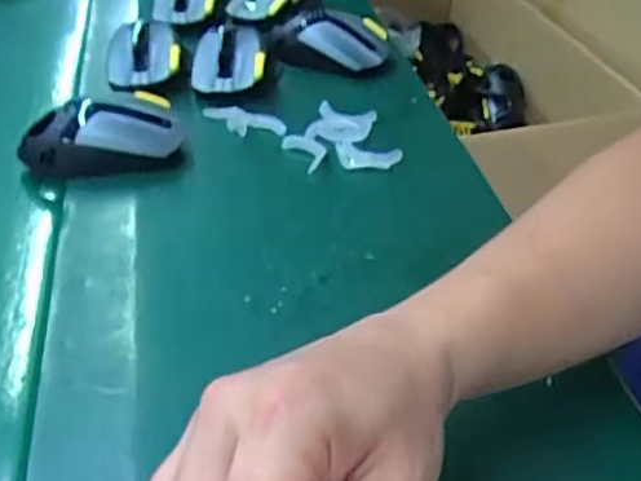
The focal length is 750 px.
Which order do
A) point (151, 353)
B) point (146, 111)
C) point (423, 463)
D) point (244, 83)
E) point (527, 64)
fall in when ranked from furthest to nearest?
1. point (527, 64)
2. point (244, 83)
3. point (146, 111)
4. point (151, 353)
5. point (423, 463)

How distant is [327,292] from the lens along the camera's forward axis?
0.449 meters

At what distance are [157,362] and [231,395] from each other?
0.542 feet

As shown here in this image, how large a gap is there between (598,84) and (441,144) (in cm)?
105.3

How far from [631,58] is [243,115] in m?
1.093

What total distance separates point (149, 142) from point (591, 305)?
33.1 centimetres

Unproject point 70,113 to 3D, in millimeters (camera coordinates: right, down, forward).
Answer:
(-184, -94, 548)

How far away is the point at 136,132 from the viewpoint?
540 mm

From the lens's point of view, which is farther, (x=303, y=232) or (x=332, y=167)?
(x=332, y=167)

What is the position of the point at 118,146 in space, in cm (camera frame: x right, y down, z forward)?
(-14.5, -6.7, 53.4)

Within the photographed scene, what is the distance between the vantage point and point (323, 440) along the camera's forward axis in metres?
0.222

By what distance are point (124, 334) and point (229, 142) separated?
0.213m

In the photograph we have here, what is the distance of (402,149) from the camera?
0.555m

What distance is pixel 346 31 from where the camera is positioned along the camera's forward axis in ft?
2.265

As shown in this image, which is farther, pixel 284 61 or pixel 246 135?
pixel 284 61

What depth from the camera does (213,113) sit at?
60.3cm

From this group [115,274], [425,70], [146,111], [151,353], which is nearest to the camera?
[151,353]

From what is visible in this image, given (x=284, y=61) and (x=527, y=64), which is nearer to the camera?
(x=284, y=61)

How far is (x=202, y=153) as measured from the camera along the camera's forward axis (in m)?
0.554

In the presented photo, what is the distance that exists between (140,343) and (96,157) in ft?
0.613

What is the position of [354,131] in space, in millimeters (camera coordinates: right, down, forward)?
(26, -85, 583)

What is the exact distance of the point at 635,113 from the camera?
75.9 centimetres

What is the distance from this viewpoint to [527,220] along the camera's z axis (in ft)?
1.176
